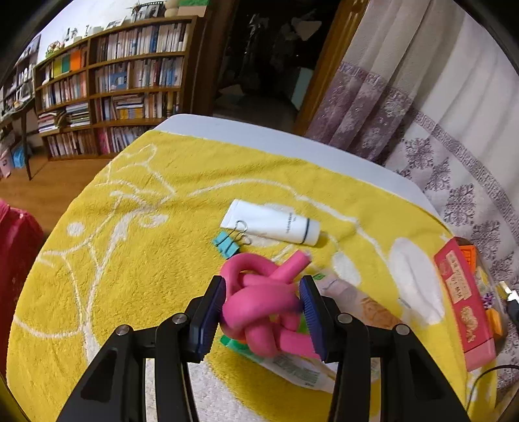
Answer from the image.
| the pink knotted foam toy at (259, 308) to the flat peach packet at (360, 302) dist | 106 millimeters. |
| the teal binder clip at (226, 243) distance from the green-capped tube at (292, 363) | 117 millimeters. |
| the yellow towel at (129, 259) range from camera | 149 millimeters. |
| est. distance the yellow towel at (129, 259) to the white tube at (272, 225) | 143 millimeters. |
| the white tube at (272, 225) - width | 31 millimeters. |
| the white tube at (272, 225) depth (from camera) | 201 millimeters. |
